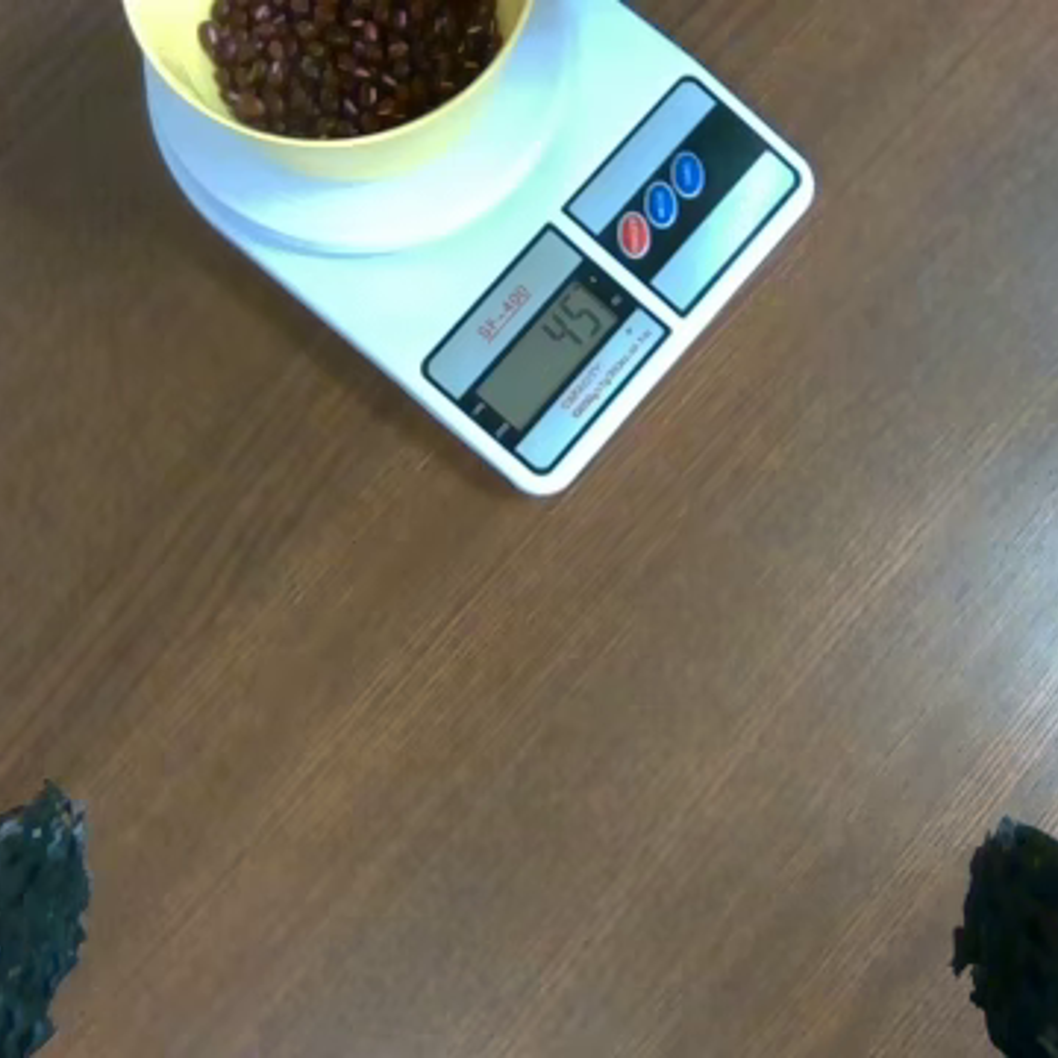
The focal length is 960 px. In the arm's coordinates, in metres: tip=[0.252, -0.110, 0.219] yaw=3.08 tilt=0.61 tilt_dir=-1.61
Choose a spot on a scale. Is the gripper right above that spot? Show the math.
Scale: pixel (524, 274)
Spot straight below the gripper: (549, 734)
Offset right in the picture ≈ -0.008 m
Offset up in the picture ≈ 0.153 m
Picture right, in the arm's axes = (cos(yaw), sin(yaw)) = (cos(3.08), sin(3.08)) = (-0.998, 0.062)
Picture up, in the arm's axes = (-sin(yaw), cos(yaw)) = (-0.062, -0.998)
Move = offset right * picture right + offset up * picture up = -0.008 * (-0.998, 0.062) + 0.153 * (-0.062, -0.998) = (-0.002, -0.153) m
Goal = tip + move = (0.252, -0.110) + (-0.002, -0.153) = (0.250, -0.263) m
Length of the move = sqrt((-0.002)^2 + (-0.153)^2) = 0.153 m
Lined up (within 0.02 m)? 0.153 >= 0.02, so no
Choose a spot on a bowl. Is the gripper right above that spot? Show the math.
Bowl: pixel (374, 157)
Spot straight below the gripper: (549, 734)
Offset right in the picture ≈ -0.050 m
Offset up in the picture ≈ 0.166 m
Picture right, in the arm's axes = (cos(yaw), sin(yaw)) = (cos(3.08), sin(3.08)) = (-0.998, 0.062)
Picture up, in the arm's axes = (-sin(yaw), cos(yaw)) = (-0.062, -0.998)
Move = offset right * picture right + offset up * picture up = -0.050 * (-0.998, 0.062) + 0.166 * (-0.062, -0.998) = (0.040, -0.169) m
Goal = tip + move = (0.252, -0.110) + (0.040, -0.169) = (0.292, -0.279) m
Length of the move = sqrt(0.040^2 + (-0.169)^2) = 0.174 m
Lined up (within 0.02 m)? 0.174 >= 0.02, so no
